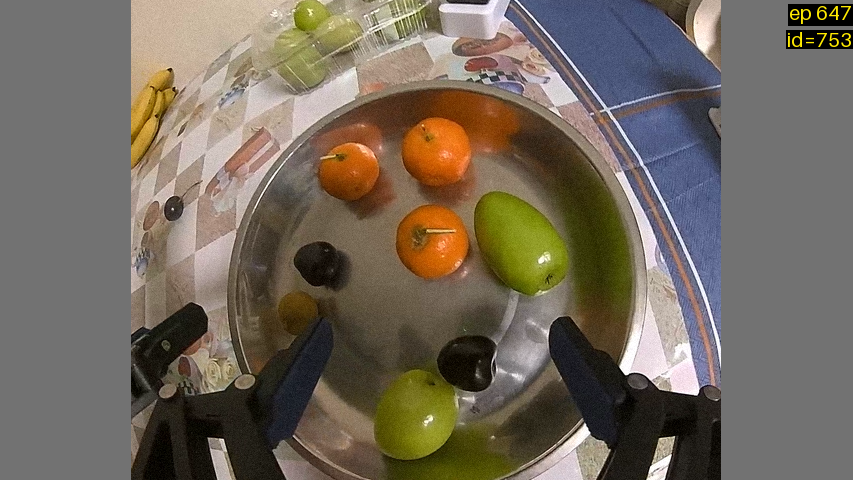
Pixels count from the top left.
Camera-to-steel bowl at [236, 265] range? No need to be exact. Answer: Approximately 0.16 meters.
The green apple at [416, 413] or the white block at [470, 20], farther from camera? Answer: Looks like the white block.
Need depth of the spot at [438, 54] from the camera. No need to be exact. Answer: The spot at [438, 54] sits about 0.22 meters away.
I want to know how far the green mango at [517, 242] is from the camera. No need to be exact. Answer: Maybe 0.13 meters.
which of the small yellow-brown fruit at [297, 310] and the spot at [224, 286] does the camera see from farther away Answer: The spot at [224, 286] is farther.
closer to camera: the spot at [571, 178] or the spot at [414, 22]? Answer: Looks like the spot at [571, 178].
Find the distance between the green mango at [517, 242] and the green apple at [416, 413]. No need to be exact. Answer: About 0.09 meters, straight-line.
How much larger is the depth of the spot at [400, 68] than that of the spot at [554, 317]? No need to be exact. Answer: Roughly 0.08 meters.
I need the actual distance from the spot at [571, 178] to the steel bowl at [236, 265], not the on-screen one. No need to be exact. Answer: Around 0.21 meters, point to point.
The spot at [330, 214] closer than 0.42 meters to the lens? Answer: Yep.
